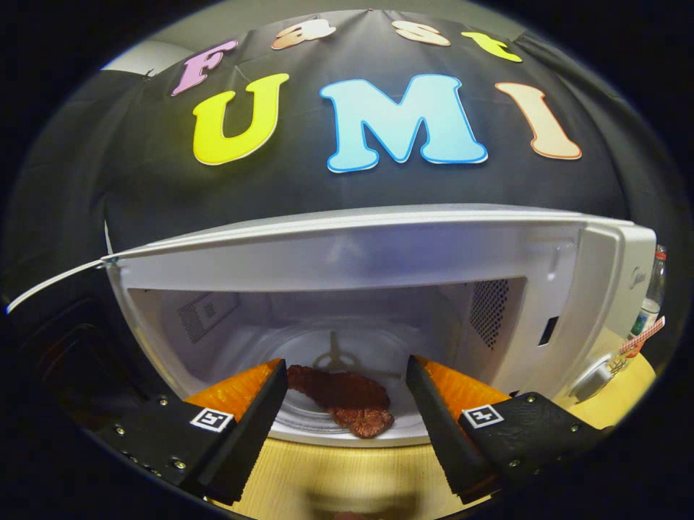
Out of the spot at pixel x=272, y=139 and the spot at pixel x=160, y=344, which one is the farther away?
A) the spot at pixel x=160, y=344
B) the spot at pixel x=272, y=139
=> B) the spot at pixel x=272, y=139
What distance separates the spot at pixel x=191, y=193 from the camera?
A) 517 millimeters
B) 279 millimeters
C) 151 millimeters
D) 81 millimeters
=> A) 517 millimeters
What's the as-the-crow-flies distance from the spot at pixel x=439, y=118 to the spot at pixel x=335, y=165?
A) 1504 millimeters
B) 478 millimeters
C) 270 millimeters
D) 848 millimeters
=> C) 270 millimeters
